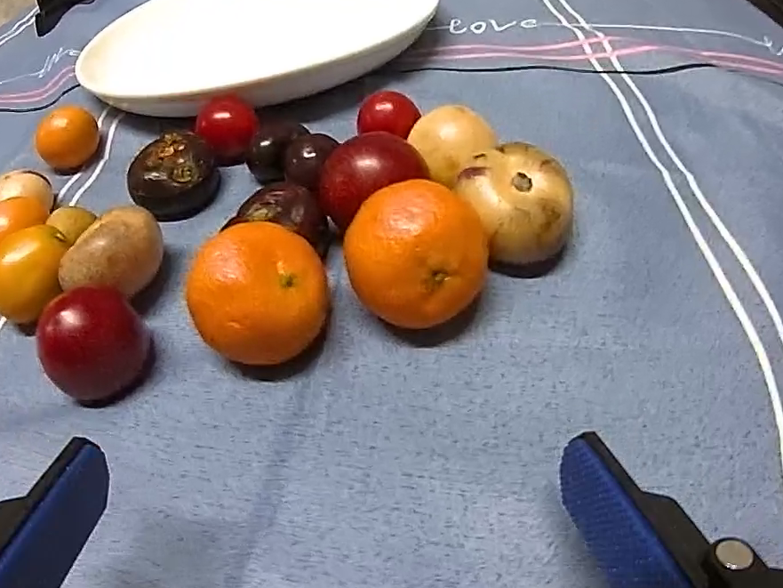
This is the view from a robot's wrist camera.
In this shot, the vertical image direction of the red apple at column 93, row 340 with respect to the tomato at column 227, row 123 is down.
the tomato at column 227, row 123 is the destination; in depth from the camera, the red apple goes farther
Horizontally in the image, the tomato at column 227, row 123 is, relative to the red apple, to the right.
